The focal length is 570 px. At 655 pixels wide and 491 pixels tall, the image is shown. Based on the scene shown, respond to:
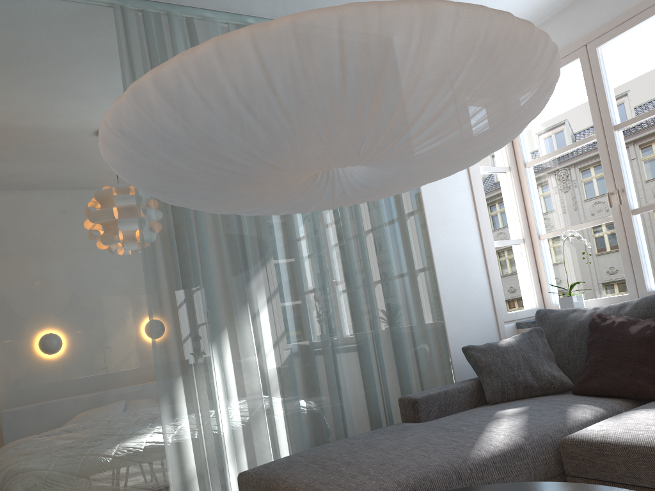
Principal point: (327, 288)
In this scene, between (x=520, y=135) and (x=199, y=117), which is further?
(x=520, y=135)

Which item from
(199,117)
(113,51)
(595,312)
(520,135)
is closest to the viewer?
(199,117)

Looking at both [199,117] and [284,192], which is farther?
[284,192]

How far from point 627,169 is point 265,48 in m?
39.1

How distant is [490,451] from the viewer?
2.13m

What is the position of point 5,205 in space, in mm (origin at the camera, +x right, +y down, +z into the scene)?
(-1387, -355, 2436)

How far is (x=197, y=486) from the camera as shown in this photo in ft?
8.74

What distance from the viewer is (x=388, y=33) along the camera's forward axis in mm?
1222

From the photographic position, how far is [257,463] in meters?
2.82

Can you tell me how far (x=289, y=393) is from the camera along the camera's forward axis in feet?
9.73

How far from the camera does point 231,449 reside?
9.09ft

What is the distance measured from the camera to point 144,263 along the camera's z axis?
269 cm

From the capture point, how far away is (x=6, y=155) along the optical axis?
247 cm

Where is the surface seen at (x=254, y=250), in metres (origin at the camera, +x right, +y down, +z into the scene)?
(-0.38, -0.20, 2.99)

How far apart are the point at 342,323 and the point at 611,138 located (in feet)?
6.67

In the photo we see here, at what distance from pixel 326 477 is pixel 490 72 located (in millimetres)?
1491

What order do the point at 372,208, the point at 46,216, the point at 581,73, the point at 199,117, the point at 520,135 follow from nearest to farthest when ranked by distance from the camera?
the point at 199,117, the point at 46,216, the point at 372,208, the point at 520,135, the point at 581,73

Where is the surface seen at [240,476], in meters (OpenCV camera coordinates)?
(-0.39, 0.85, 2.54)

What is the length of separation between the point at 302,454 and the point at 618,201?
2.48 m

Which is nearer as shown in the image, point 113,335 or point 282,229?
point 113,335

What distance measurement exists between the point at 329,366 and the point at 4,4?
2322 mm

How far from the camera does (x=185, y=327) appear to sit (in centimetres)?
274

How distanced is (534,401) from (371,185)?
1.53 metres
